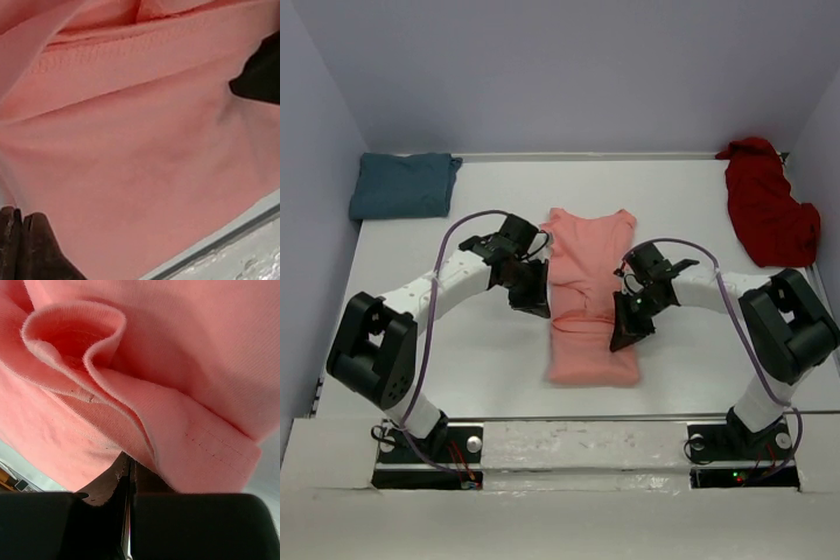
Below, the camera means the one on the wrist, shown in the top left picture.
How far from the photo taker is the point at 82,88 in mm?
195

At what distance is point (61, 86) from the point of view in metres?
0.189

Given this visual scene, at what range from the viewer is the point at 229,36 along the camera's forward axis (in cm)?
22.0

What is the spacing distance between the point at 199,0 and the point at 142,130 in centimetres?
6.0

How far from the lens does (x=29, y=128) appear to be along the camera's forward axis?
0.640 ft

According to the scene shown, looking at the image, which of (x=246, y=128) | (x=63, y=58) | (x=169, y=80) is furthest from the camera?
(x=246, y=128)

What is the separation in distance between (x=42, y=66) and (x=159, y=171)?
0.082 meters

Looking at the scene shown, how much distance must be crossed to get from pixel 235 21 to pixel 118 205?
91mm

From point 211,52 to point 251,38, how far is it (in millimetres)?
22

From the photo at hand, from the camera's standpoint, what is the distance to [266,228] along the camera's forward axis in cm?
38.9

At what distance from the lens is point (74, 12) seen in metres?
0.171

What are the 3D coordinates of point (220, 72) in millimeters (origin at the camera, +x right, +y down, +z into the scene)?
(34, -30, 236)

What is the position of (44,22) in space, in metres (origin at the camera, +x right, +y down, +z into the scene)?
(-0.032, -0.040, 0.170)

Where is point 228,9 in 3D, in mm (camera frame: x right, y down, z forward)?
(33, -51, 209)

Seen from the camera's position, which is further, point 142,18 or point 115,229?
point 115,229

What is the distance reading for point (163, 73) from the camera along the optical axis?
0.695 feet

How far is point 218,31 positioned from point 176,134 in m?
0.050

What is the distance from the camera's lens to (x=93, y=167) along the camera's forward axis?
0.220 meters

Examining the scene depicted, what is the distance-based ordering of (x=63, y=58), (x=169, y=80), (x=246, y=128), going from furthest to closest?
1. (x=246, y=128)
2. (x=169, y=80)
3. (x=63, y=58)

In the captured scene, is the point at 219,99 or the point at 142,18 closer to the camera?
the point at 142,18

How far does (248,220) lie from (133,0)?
0.223 m

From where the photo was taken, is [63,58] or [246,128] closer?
[63,58]

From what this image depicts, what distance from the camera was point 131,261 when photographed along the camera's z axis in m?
0.244
